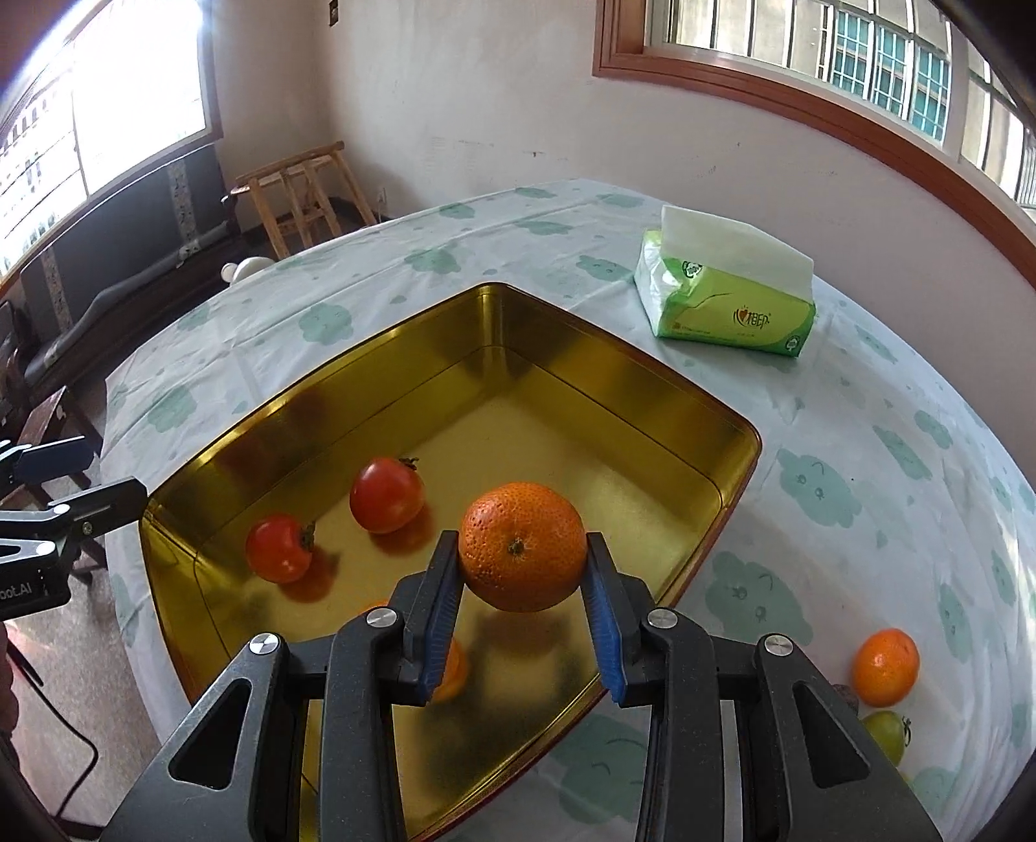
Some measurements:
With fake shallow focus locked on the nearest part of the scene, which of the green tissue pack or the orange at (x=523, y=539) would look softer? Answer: the green tissue pack
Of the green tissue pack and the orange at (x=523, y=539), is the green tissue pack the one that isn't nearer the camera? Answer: yes
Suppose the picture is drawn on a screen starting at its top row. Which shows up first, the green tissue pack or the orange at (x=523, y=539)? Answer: the green tissue pack
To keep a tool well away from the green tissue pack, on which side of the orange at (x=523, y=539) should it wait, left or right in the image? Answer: left
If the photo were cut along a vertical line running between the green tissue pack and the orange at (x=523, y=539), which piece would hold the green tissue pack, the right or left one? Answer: right
